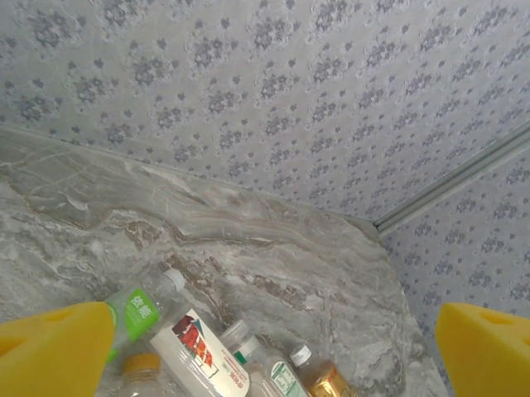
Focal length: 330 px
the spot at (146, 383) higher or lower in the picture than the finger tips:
Lower.
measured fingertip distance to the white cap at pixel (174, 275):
37 cm.
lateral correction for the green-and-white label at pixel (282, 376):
Right.
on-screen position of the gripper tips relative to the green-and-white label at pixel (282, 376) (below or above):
Above.
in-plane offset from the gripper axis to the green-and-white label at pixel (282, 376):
Right: 1 cm; down: 33 cm.
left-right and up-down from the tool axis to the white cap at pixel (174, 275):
Left: 13 cm; down: 21 cm.
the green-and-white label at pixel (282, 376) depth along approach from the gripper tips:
22 cm.
